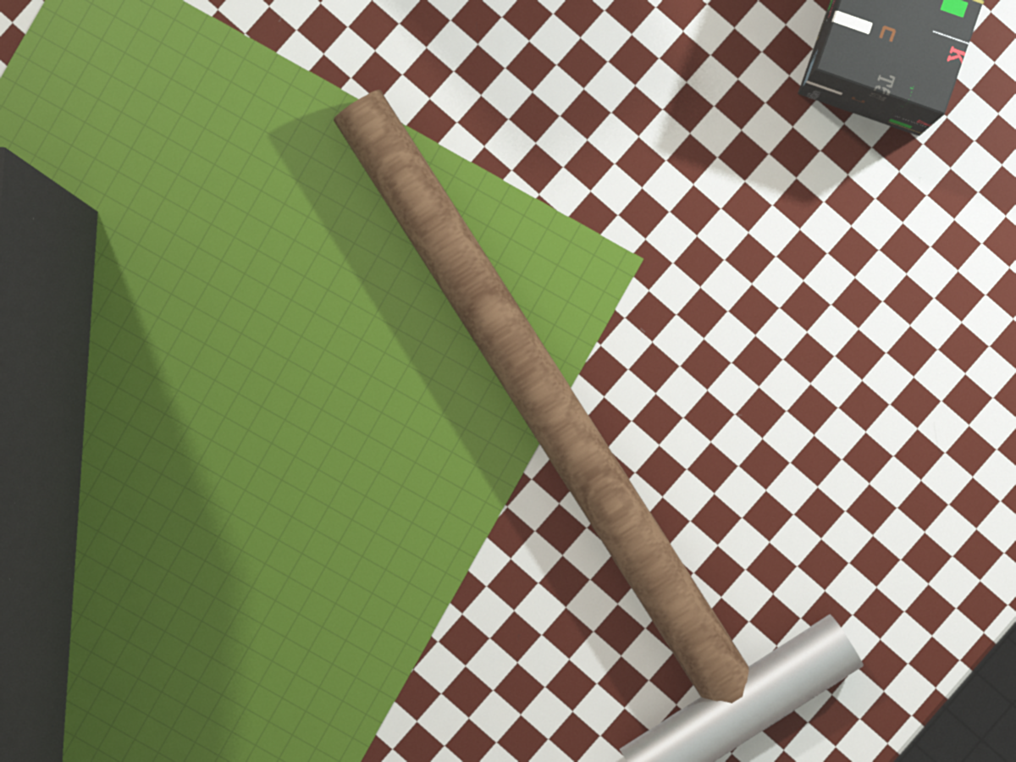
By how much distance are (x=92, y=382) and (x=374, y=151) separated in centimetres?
16.4

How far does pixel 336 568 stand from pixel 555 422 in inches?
4.71

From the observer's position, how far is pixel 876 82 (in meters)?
1.114

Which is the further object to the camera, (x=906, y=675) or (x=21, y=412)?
(x=906, y=675)

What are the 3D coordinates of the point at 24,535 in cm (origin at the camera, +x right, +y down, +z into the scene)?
(-19.2, 6.1, 104.6)

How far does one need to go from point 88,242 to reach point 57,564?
0.469 ft

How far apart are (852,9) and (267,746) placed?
411 mm

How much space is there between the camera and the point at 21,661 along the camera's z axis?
1.054 m

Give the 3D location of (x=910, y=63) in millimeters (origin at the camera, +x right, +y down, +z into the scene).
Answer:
(170, -134, 1115)

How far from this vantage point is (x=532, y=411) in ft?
3.784

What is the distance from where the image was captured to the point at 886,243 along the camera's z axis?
3.873 ft

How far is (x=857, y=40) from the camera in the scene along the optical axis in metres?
1.115

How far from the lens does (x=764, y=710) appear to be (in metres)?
1.146

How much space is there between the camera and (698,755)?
114.5 centimetres

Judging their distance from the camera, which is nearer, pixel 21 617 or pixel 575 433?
pixel 21 617

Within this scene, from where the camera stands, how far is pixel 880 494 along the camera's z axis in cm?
117.6

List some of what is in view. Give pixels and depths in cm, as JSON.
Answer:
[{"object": "hammer", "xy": [595, 472], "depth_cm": 115.0}]
